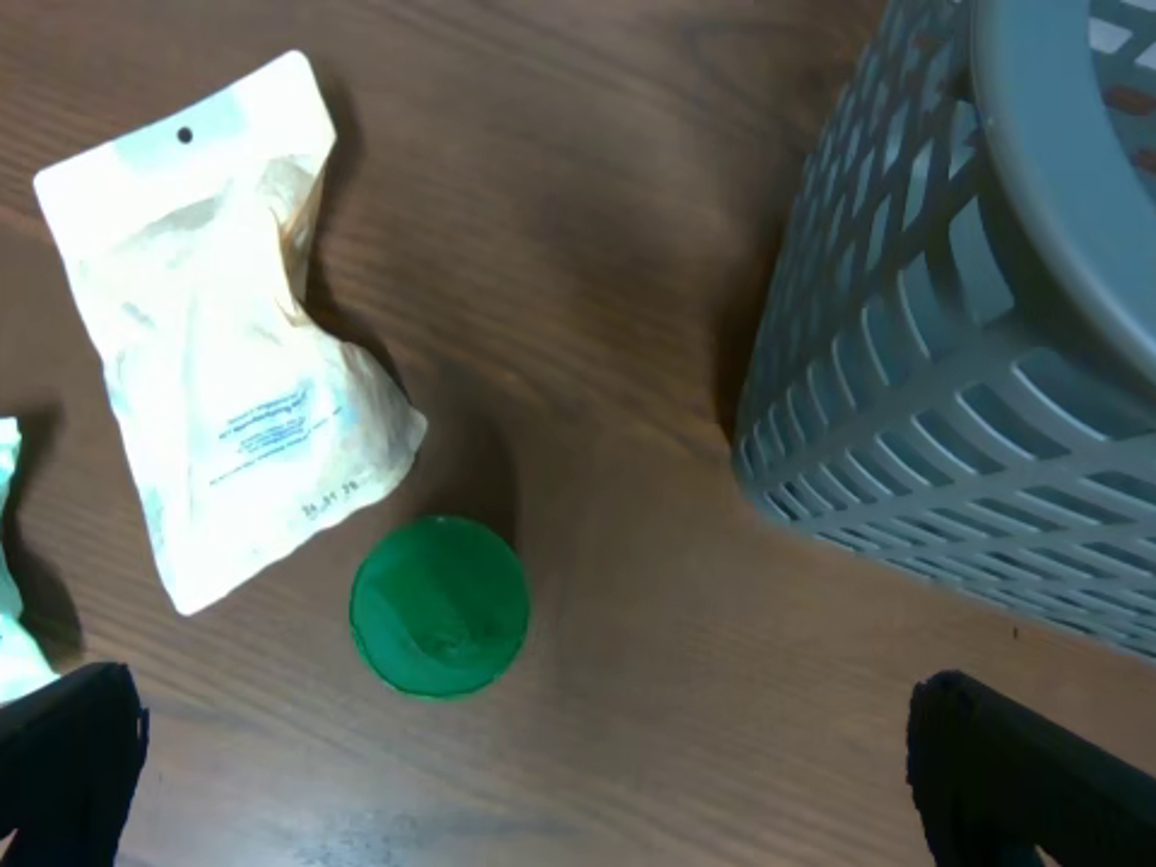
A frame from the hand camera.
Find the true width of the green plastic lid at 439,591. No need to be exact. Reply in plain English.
The span of the green plastic lid at 439,591 from edge to edge is 0.06 m.
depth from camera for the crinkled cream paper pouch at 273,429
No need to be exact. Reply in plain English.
The depth of the crinkled cream paper pouch at 273,429 is 0.33 m.
